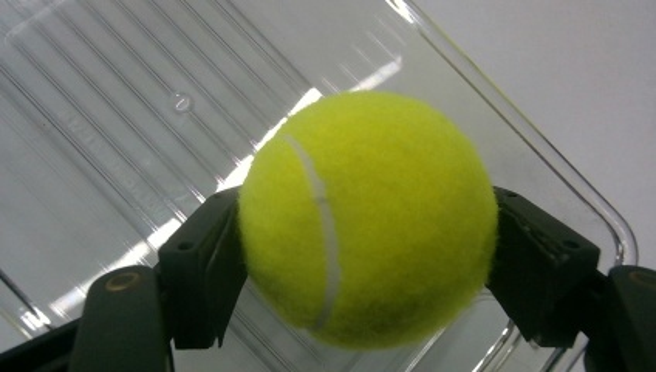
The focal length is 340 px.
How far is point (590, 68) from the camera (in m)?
0.17
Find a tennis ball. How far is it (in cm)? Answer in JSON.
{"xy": [367, 203], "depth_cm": 6.7}
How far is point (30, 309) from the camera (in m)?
0.12
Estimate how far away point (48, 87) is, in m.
0.13
